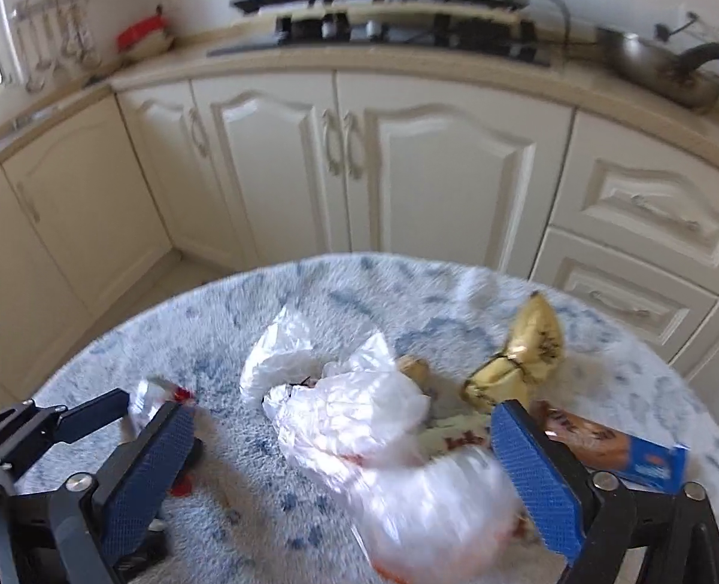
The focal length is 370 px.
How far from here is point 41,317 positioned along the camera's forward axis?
0.813 meters

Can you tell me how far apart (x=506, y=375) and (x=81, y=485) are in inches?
7.13

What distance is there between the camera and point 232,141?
78.1 centimetres

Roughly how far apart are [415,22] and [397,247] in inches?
20.42

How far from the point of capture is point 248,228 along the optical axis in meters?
0.991

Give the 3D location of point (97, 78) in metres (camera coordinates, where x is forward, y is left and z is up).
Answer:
(1.053, 1.067, 0.903)

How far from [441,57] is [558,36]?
544 mm

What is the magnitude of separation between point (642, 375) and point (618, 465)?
7.4cm

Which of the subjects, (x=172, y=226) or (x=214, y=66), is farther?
(x=172, y=226)

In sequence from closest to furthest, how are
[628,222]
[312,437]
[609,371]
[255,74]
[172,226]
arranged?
[312,437] → [609,371] → [628,222] → [255,74] → [172,226]

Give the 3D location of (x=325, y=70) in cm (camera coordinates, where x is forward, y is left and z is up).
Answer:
(55.9, 5.3, 38.6)

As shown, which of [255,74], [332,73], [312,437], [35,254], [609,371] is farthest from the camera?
[35,254]

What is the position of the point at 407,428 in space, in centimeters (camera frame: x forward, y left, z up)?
(13.6, -1.9, -5.3)

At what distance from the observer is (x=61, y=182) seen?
30.30 inches

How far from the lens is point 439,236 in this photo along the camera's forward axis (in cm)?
70.4

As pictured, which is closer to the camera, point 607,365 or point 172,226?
point 607,365

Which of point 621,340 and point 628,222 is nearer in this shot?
point 621,340

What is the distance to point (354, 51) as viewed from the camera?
0.513 m

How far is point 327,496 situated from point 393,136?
581 millimetres

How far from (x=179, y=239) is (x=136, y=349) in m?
1.137

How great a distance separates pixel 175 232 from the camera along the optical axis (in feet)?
3.962

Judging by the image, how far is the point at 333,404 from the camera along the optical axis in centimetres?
14.9

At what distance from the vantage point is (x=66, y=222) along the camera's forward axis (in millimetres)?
828
